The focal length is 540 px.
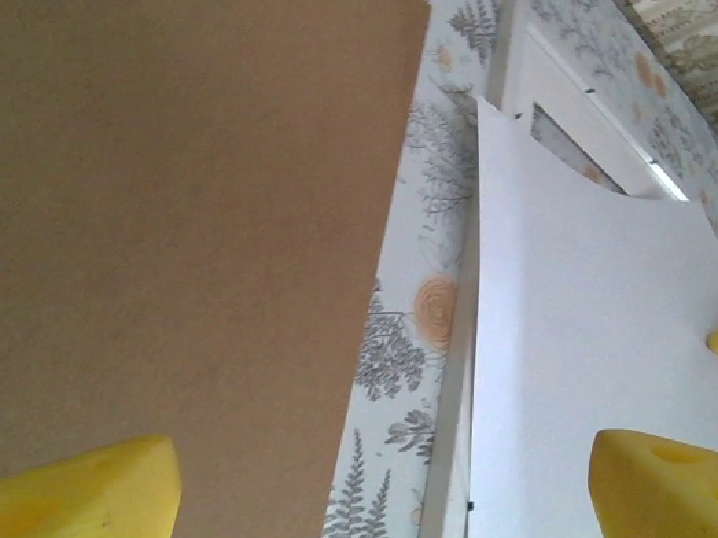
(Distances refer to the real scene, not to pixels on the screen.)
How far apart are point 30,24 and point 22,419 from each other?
134 millimetres

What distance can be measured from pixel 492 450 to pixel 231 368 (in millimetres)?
159

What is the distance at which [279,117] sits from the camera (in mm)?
247

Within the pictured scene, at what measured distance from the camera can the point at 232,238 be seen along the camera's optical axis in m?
0.223

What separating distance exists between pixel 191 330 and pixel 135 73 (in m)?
0.102

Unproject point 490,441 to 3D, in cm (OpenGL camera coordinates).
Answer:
(7.3, -9.5, -29.5)

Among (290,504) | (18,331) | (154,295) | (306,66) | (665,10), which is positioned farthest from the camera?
(665,10)

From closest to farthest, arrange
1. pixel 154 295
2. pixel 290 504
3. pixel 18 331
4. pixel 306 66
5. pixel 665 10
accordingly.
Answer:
pixel 18 331
pixel 154 295
pixel 290 504
pixel 306 66
pixel 665 10

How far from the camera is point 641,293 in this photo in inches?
16.22

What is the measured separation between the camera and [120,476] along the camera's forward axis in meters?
0.076

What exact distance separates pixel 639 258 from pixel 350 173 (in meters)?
0.279

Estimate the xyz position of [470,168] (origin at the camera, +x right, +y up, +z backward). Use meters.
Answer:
(0.070, 0.063, -0.334)

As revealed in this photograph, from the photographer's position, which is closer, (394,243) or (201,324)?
(201,324)

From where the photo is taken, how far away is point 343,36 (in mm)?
282

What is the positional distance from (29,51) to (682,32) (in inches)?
26.40

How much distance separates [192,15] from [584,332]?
0.304 m

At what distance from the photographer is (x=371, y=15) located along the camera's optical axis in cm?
29.8

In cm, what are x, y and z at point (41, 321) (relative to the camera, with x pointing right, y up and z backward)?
(-10.3, -1.7, -17.5)

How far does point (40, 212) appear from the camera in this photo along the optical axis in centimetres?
18.0

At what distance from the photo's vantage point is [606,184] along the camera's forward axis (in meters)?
0.454

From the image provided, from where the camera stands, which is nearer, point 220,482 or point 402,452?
point 220,482

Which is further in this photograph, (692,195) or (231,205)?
(692,195)

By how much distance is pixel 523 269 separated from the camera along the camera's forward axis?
336 mm
